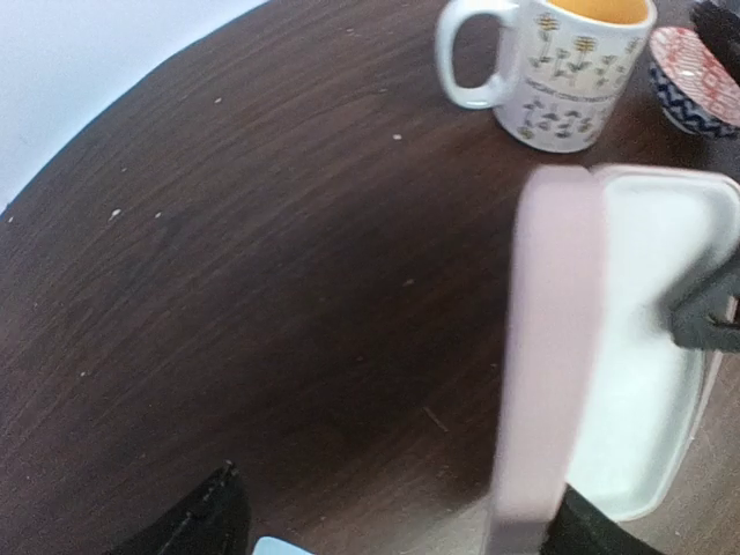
Prompt: Work out how far the surface at (467, 116) is from the camera's viewpoint. [cm] Roughly is fine. Digits only.
Response: 27

Prompt: What's the depth of the surface at (415, 452) in this frame, in cm? Roughly is fine. Digits only.
Response: 21

Prompt: Identify whichever of the surface at (268, 195) and the surface at (347, 526) lies farther from the camera.
Response: surface at (268, 195)

Prompt: farther from camera: the surface at (66, 380) than the surface at (61, 105)?
Response: No.

Prompt: Say whether the surface at (250, 296) is located less than 12 centimeters from the camera that shot this.
Response: No.

Prompt: What's the 3D distance the surface at (467, 116) to the surface at (250, 296), in cm? Roughly is fine. Digits only.
Response: 21

